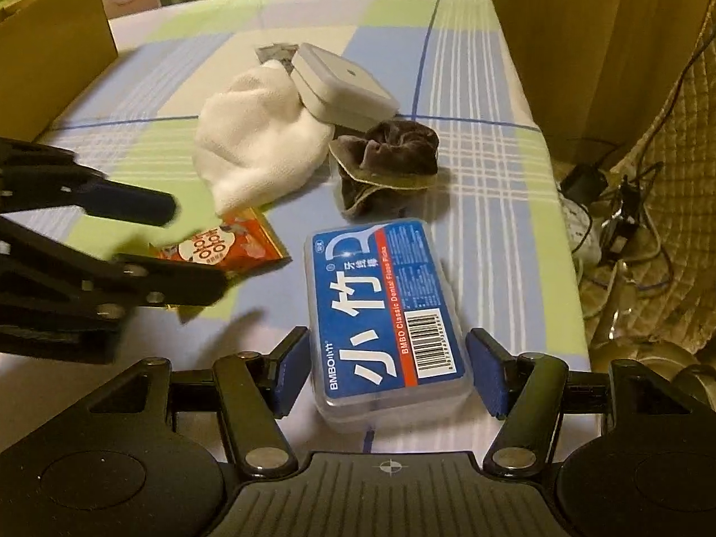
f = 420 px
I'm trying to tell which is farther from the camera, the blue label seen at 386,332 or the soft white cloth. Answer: The soft white cloth.
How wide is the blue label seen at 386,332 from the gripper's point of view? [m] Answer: 0.043 m.
